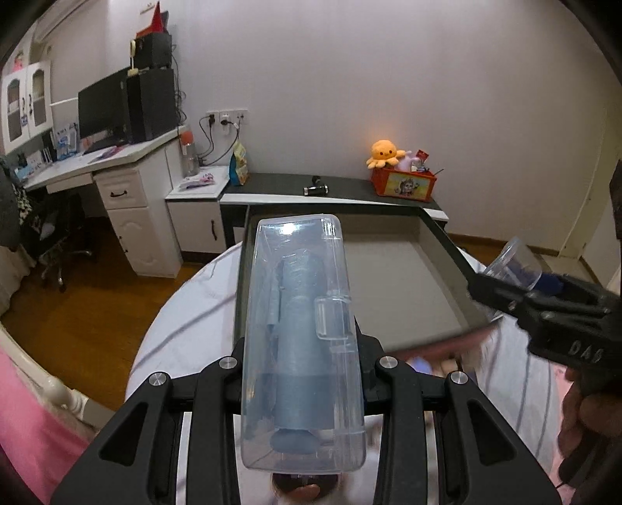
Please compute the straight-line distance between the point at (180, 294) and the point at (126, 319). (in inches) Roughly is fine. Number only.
42
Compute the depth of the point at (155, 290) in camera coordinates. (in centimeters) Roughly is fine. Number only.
113
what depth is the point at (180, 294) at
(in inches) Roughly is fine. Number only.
11
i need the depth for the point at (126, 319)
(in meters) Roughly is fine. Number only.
0.96
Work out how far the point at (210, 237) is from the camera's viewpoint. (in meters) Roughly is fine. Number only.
1.20
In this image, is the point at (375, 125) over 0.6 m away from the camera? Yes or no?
yes
